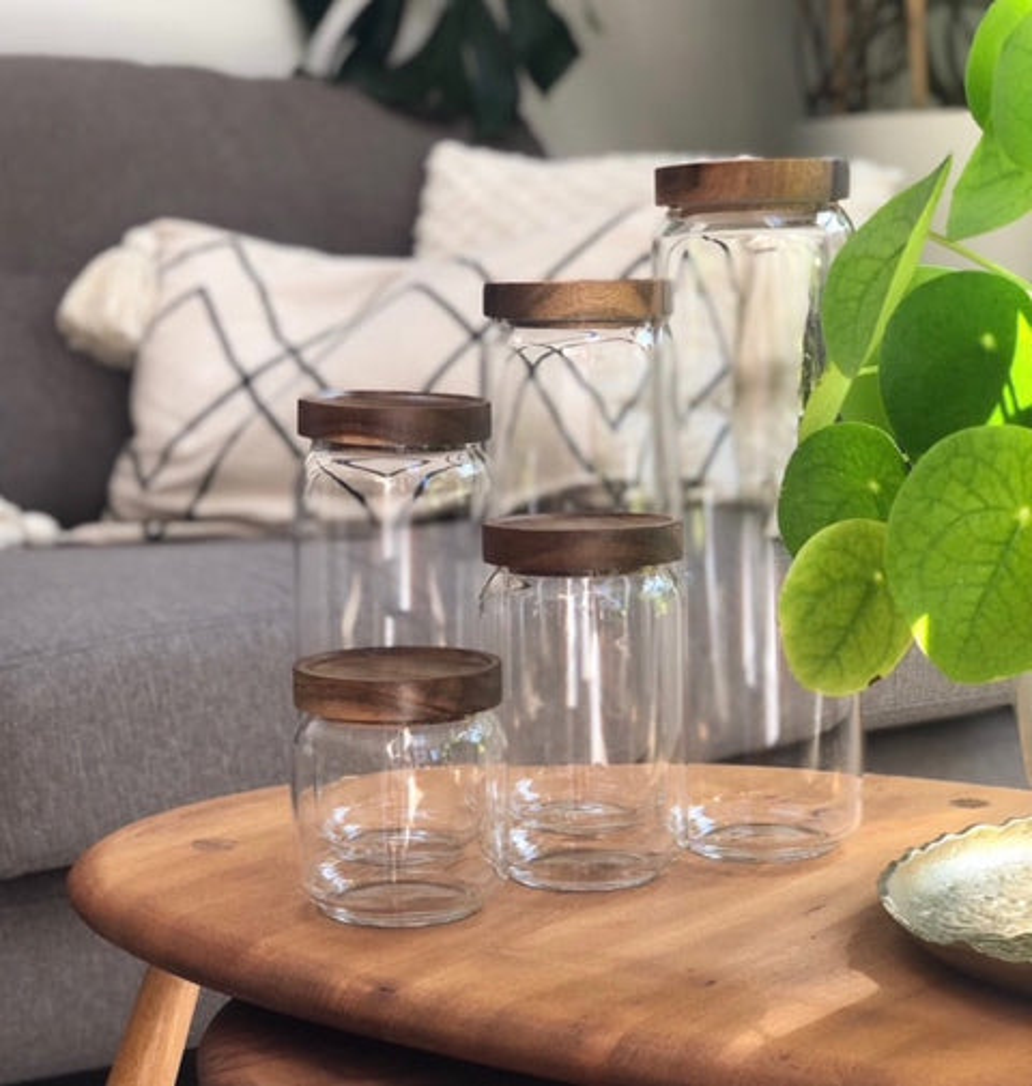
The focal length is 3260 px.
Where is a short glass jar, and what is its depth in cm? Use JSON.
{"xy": [585, 695], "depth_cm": 154.1}
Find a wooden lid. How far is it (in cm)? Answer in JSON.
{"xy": [398, 684], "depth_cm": 137.0}
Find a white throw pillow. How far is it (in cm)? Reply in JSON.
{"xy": [297, 349], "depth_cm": 270.3}
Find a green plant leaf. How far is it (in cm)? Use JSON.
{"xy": [869, 289], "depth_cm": 128.7}
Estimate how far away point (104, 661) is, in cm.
208.5
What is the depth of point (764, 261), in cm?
150.7
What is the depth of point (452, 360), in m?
2.614
